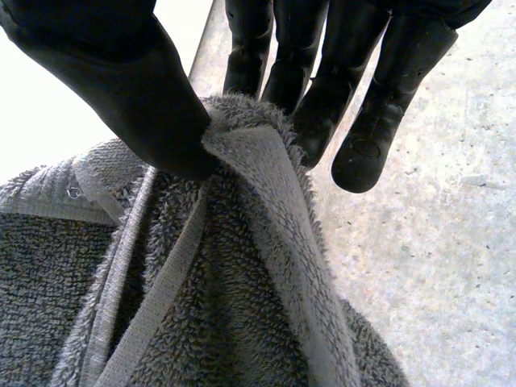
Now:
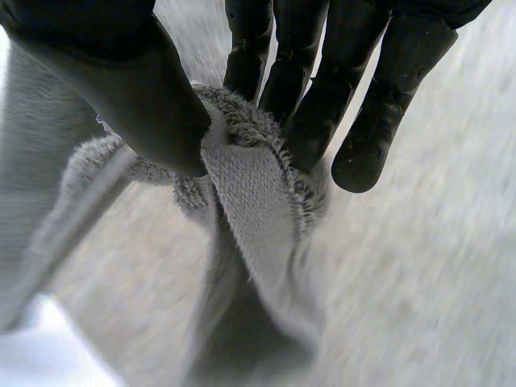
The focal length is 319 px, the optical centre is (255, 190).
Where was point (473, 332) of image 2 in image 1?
[456, 257]
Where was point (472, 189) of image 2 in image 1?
[439, 149]
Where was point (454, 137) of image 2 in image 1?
[418, 108]
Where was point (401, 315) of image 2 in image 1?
[403, 257]
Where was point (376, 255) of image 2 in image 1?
[376, 217]
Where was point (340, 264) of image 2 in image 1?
[351, 230]
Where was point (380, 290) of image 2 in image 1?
[385, 243]
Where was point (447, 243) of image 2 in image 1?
[427, 196]
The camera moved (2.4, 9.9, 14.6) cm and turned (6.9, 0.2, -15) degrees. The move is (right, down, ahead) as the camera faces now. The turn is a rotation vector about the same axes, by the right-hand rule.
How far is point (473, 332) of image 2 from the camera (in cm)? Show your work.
In image 1: (456, 257)
Lens distortion: small
Corrected for the turn = (456, 257) rotated by (-6.9, -0.2, 15) degrees = (433, 350)
Disparity in x = 433 - 473 = -40 px
Pixels from centre = 433 - 255 = 178 px
Depth = (focal length · move right - pixels from centre · move ahead) / disparity = (319 · 2.4 - 178 · 14.6) / (-40) = (765.6 - 2598.8) / (-40) = -1833.2 / (-40) = 45.8 cm
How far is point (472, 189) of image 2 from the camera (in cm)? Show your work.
In image 1: (439, 149)
Lens distortion: small
Corrected for the turn = (439, 149) rotated by (-6.9, -0.2, 15) degrees = (437, 236)
Disparity in y = 236 - 189 = 47 px
Pixels from centre = 236 - 190 = 46 px
Depth = (focal length · move down - pixels from centre · move ahead) / disparity = (319 · 9.9 - 46 · 14.6) / 47 = (3158.1 - 671.6) / 47 = 2486.5 / 47 = 52.9 cm
